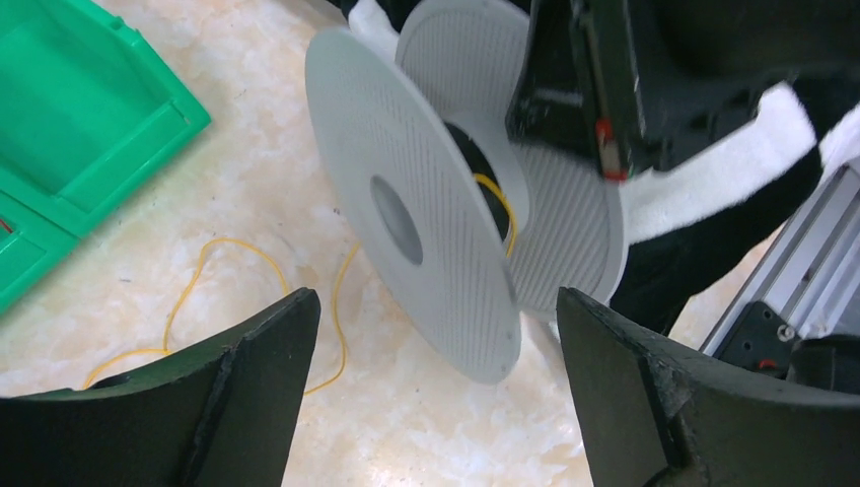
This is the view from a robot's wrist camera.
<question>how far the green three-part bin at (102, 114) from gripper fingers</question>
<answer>Estimated at 0.339 m.</answer>
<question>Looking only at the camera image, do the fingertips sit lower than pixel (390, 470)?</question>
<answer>No.</answer>
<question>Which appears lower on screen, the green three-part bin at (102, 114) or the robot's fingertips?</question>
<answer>The robot's fingertips are lower in the image.</answer>
